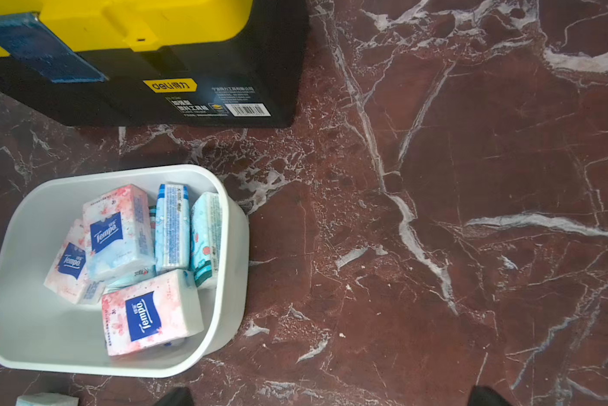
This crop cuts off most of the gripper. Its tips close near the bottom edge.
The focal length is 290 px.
Query: Along the approach direction, how far is the white storage box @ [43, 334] past the fingertips (inches)?
Result: 6.3 in
Query: Left or right of the claw is the white storage box?
Result: left
